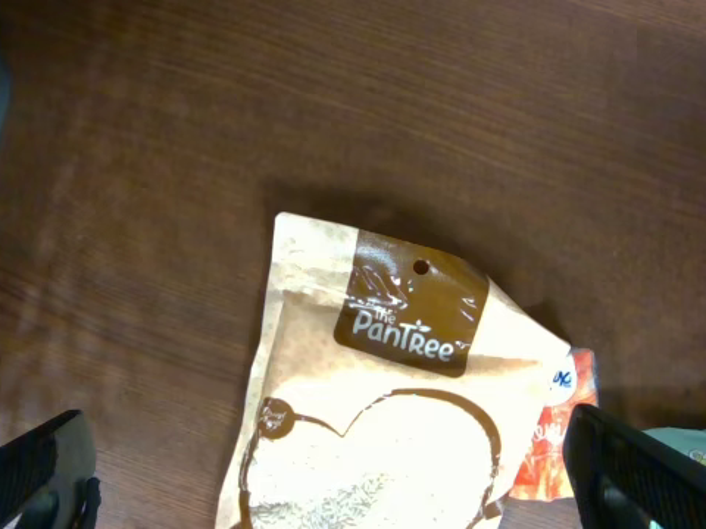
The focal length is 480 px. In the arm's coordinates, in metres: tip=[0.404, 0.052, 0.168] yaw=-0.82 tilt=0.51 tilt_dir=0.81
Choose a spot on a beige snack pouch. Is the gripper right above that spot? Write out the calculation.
Beige snack pouch: pixel (405, 362)
Going straight down, the gripper lands at: (340, 345)
Offset right in the image ≈ 0.034 m
Offset up in the image ≈ -0.008 m
Image right, in the arm's axes = (cos(yaw), sin(yaw)) = (cos(-0.82), sin(-0.82)) = (0.682, -0.731)
Image up, in the arm's axes = (-sin(yaw), cos(yaw)) = (0.731, 0.682)
Move = offset right × image right + offset up × image up = 0.034 × (0.682, -0.731) + (-0.008) × (0.731, 0.682) = (0.017, -0.030) m
Target = tip + move = (0.404, 0.052) + (0.017, -0.030) = (0.421, 0.022) m
Distance to move = √(0.017² + (-0.030)²) = 0.034 m
Lined up (within 0.02 m)? 0.034 ≥ 0.02, so no
